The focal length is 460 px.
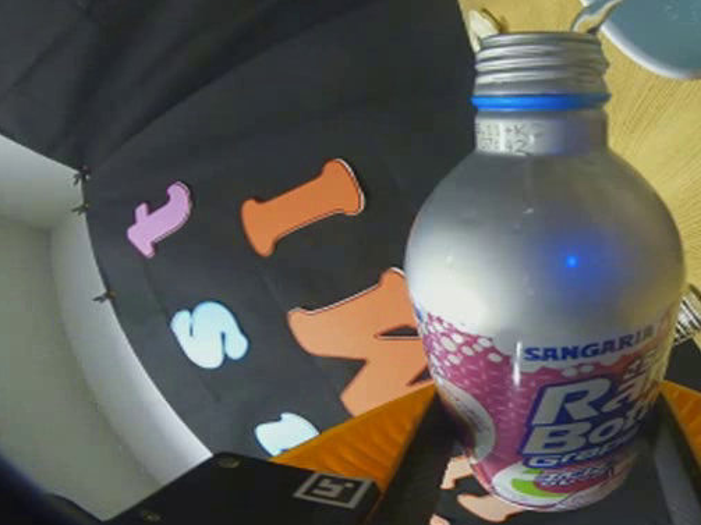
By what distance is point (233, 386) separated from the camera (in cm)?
90.0

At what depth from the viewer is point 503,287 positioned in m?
0.081

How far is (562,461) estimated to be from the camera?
0.102 m

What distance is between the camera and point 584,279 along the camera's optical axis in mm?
75

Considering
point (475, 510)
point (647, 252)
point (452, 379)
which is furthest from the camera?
point (475, 510)

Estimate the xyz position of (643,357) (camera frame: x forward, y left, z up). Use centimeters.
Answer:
(8.2, -6.1, -2.5)

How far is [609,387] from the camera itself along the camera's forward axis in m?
0.085

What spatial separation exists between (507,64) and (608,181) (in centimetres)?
3.4

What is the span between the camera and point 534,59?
0.247 ft

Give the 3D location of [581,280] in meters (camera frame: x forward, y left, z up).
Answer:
(0.075, -0.042, -0.004)

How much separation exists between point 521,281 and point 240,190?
0.854 m

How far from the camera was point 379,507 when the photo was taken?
87mm

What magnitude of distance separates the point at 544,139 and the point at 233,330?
877 mm

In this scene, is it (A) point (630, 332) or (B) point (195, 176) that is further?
(B) point (195, 176)

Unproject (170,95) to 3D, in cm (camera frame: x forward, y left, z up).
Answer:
(88.9, 43.0, 38.4)

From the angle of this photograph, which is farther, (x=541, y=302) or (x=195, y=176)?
(x=195, y=176)

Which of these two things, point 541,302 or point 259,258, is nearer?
point 541,302

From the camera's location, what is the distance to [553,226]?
0.077 m

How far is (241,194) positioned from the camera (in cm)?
87.7

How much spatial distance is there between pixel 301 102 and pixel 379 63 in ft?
0.554

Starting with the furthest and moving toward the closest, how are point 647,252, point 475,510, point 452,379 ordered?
point 475,510 → point 452,379 → point 647,252

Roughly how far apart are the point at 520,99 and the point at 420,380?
0.760 meters
